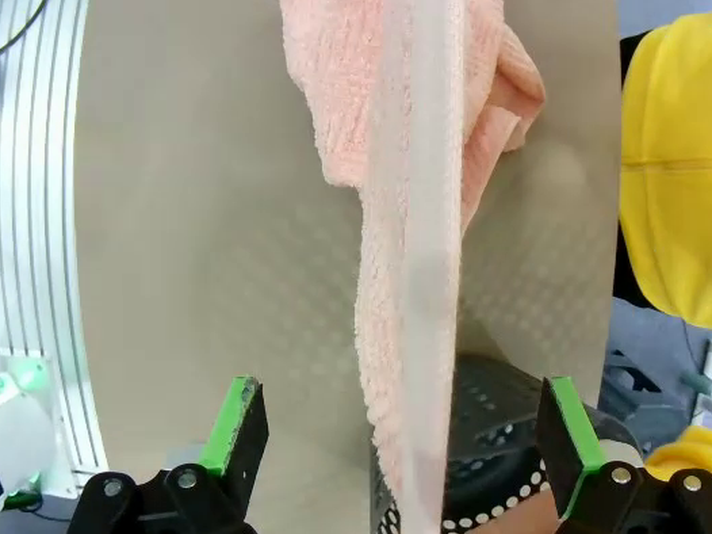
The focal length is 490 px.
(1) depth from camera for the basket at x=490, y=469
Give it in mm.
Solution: Roughly 534 millimeters from the viewpoint.
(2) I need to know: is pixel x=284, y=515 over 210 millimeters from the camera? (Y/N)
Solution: Y
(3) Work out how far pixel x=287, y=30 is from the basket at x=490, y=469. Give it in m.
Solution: About 0.513 meters apart.
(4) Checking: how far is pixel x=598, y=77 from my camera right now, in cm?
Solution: 47.8 centimeters, roughly.
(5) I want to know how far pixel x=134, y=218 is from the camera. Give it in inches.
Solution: Roughly 18.1 inches from the viewpoint.
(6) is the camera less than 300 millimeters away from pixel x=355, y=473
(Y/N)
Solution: N
